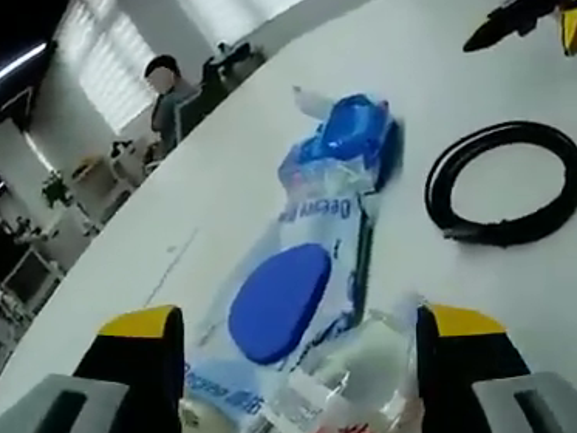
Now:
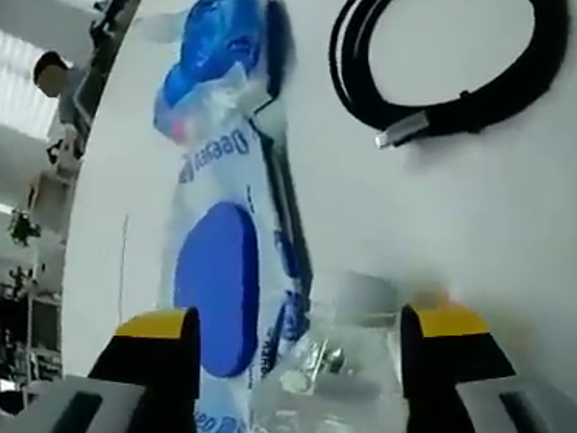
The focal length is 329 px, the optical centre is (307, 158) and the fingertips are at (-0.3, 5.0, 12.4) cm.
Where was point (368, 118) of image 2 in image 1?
[439, 220]
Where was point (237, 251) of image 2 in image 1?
[312, 280]
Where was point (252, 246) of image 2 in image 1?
[324, 280]
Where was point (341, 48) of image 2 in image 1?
[437, 174]
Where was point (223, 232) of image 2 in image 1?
[305, 265]
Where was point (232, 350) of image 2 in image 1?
[275, 343]
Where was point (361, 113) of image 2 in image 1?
[435, 216]
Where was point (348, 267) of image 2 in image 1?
[393, 303]
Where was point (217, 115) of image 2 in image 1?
[335, 184]
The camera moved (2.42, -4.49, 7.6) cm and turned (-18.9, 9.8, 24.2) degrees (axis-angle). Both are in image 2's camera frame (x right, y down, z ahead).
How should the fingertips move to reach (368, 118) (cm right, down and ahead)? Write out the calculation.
Match in image 1: (439, 220)
Lens distortion: small
Without the rotation = (439, 220) rotated by (18.9, -9.8, -24.2) degrees = (371, 67)
Parallax in y = 67 − 118 = -51 px
Pixels from centre = 67 − 158 = -91 px
Depth = (focal length × move down − pixels from centre × move ahead) / parallax = (329 × (-4.49) − (-91) × 7.6) / (-51) = (-1477.21 − (-691.6)) / (-51) = -785.61 / (-51) = 15.4 cm
Right of the camera = (x − centre x) × depth / focal length = (368 − 307) × 15.4 / 329 = 2.9 cm
Down from the camera = (y − centre y) × depth / focal length = (118 − 158) × 15.4 / 329 = -1.9 cm
From the fingertips = (right, down, depth) − fingertips = (2.9, -1.9, 15.4) − (-0.3, 5.0, 12.4) = (3.2, -6.9, 3.0) cm
Is that point where the fingertips would close? no
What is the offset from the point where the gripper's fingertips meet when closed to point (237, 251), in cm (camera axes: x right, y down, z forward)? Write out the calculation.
Match in image 1: (312, 280)
Lens distortion: small
Without the rotation = (312, 280) rotated by (18.9, -9.8, -24.2) degrees = (283, 169)
Parallax in y = 169 − 251 = -82 px
Pixels from centre = 169 − 158 = 11 px
Depth = (focal length × move down − pixels from centre × move ahead) / parallax = (329 × (-4.49) − 11 × 7.6) / (-82) = (-1477.21 − 83.6) / (-82) = -1560.81 / (-82) = 19.0 cm
Right of the camera ≈ -4.2 cm
Down from the camera ≈ 5.6 cm
From the fingertips = (right, down, depth) − fingertips = (-4.2, 5.6, 19.0) − (-0.3, 5.0, 12.4) = (-3.9, 0.6, 6.6) cm
Is that point where the fingertips would close? no
